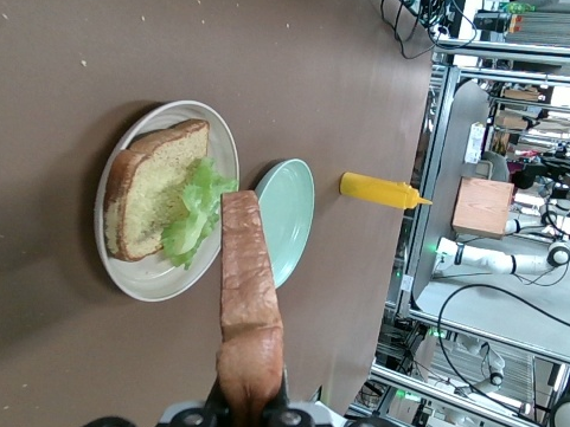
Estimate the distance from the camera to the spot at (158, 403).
Approximately 54.1 cm.

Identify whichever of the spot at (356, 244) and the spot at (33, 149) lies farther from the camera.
It's the spot at (356, 244).

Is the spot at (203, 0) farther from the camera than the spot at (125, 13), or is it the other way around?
The spot at (203, 0) is further.

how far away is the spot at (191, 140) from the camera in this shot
It's about 43.2 cm away.

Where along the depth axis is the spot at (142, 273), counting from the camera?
I'd say 44.8 cm.

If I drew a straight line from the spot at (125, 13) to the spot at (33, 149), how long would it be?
Somewhere around 13.4 cm.

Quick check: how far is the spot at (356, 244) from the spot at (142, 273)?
Around 78.8 cm.

